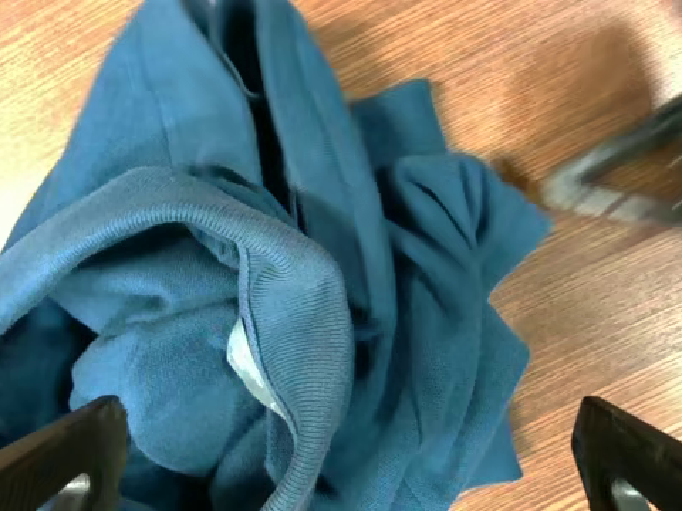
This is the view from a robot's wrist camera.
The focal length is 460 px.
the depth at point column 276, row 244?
About 147mm.
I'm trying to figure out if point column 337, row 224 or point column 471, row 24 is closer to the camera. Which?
Point column 337, row 224.
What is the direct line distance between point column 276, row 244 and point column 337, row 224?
About 41mm.
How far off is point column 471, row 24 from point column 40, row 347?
About 269mm.
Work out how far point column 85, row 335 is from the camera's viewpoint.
About 220mm.
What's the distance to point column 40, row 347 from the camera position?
About 210mm.
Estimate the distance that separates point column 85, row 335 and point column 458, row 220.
About 182mm.
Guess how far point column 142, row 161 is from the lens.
About 185mm.
